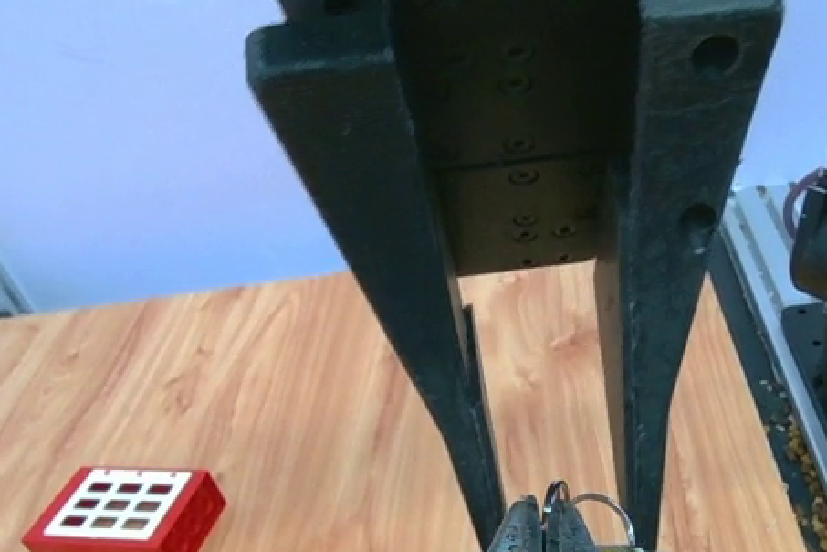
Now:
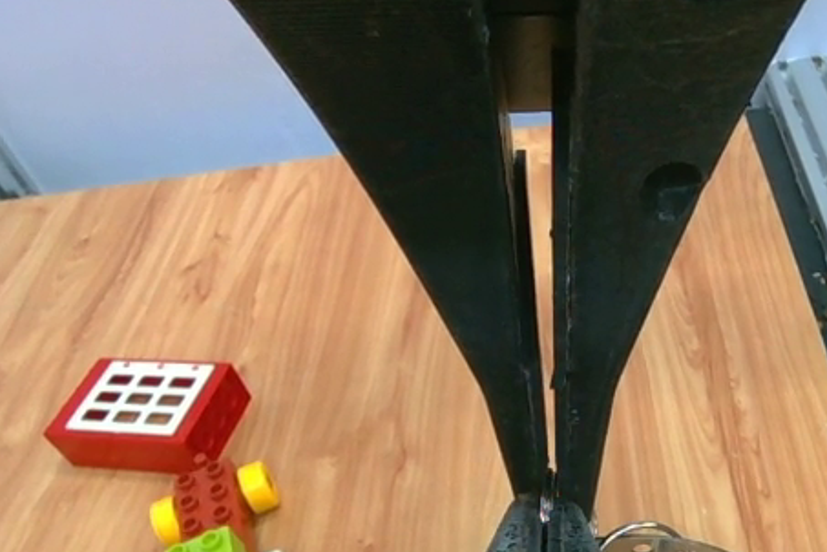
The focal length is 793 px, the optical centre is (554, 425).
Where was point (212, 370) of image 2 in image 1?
[190, 476]
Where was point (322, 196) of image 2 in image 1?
[302, 313]
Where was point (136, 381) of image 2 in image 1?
[114, 488]
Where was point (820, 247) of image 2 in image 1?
[766, 357]
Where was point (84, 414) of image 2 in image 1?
[63, 520]
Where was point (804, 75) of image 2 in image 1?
[749, 202]
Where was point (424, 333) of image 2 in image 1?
[394, 441]
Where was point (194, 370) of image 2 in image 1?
[172, 477]
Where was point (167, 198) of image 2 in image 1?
[154, 316]
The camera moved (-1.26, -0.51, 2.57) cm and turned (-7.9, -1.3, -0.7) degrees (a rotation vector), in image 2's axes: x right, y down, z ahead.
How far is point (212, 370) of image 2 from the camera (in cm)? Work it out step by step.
Match in image 1: (190, 476)
Lens distortion: small
Without the rotation = (190, 476) rotated by (7.9, 1.3, 0.7) degrees = (211, 362)
Disparity in y = 362 - 370 = -8 px, too small to triangulate
Estimated depth ≈ 47.2 cm
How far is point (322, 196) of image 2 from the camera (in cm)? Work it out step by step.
Match in image 1: (302, 313)
Lens distortion: small
Without the rotation = (302, 313) rotated by (7.9, 1.3, 0.7) degrees = (317, 197)
Disparity in x = 317 - 322 = -5 px, too small to triangulate
Estimated depth ≈ 64.2 cm
